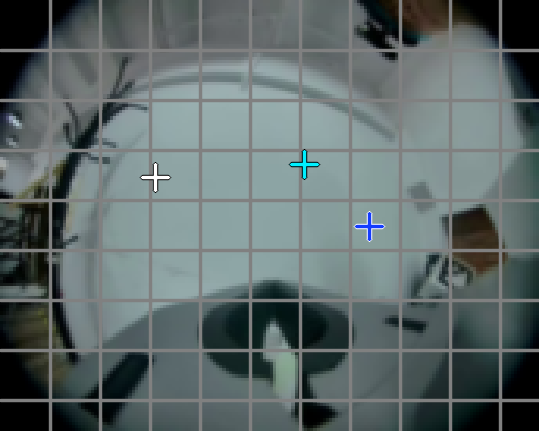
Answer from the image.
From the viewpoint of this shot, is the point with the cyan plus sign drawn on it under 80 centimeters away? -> Yes.
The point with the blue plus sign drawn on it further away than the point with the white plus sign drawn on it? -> Yes.
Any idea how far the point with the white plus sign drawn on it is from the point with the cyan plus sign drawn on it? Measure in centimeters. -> About 59.6 centimeters.
